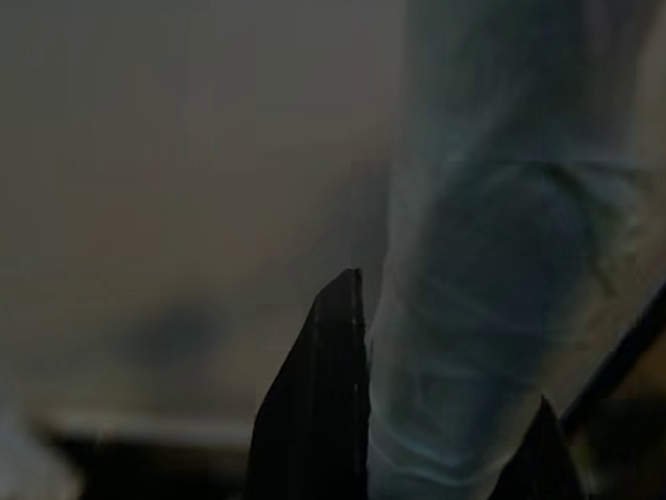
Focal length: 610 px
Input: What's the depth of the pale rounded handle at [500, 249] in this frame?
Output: approx. 0.054 m
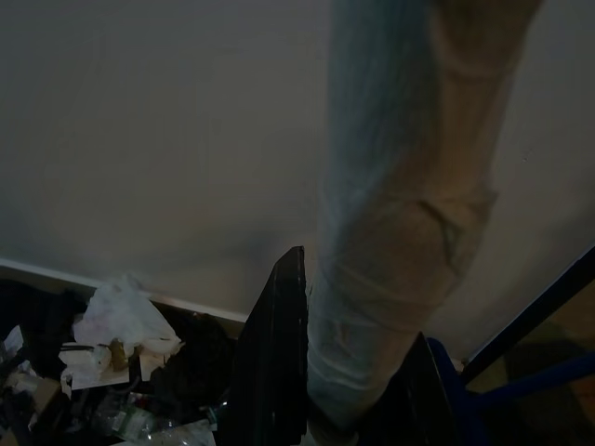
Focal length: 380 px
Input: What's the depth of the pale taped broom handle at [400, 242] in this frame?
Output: approx. 0.055 m
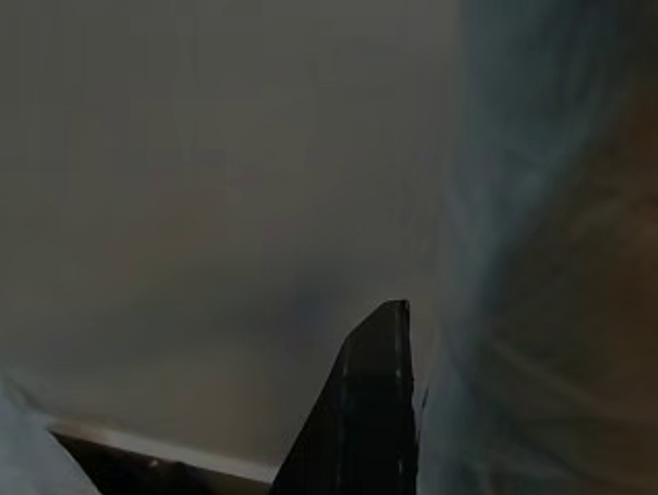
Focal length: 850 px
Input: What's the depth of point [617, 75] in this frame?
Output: approx. 0.075 m
